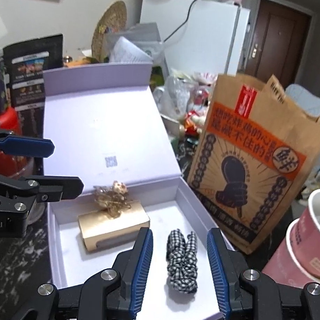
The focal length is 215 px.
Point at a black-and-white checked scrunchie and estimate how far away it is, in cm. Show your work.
Location: (182, 258)
Endpoints: (167, 261), (197, 261)
Size in pixels = 197 − 167 = 30 px
Physical size ≈ 3.7 cm
Distance = focal length × physical size ÷ size in pixels = 215 × 3.7 ÷ 30 = 26.5 cm
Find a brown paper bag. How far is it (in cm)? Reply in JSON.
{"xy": [254, 162], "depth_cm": 26.2}
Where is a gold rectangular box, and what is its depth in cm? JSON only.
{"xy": [111, 226], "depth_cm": 28.1}
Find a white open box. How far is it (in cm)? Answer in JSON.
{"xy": [149, 310], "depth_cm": 23.2}
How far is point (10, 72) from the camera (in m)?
0.29
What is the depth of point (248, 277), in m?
0.07
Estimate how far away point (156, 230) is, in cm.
33.3
